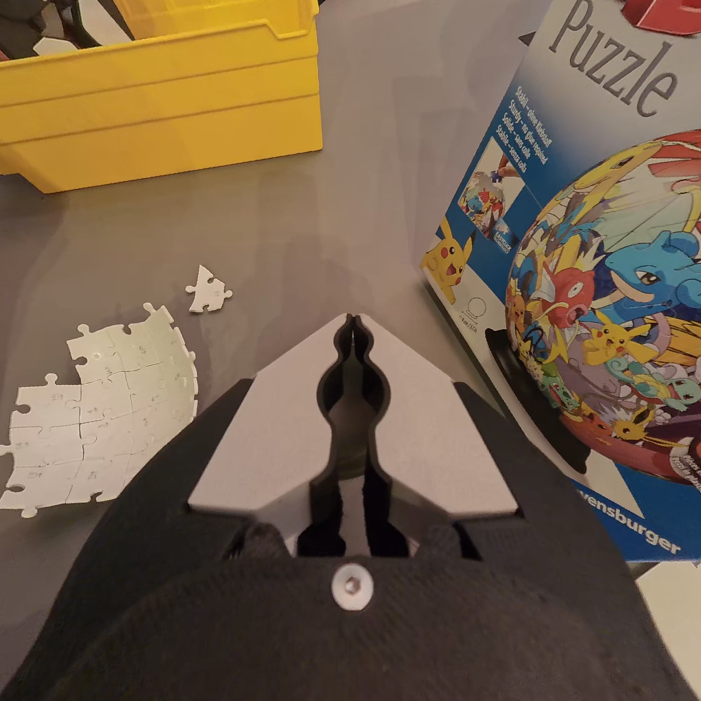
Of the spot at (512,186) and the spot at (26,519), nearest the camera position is the spot at (512,186).
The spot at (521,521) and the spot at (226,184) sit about 34.3 centimetres from each other.
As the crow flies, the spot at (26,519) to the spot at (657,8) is 35.4 centimetres.
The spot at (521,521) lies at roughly 6.2 centimetres from the camera.
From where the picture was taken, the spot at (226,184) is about 31.5 centimetres away.
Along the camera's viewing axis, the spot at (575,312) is 14.6 centimetres out.
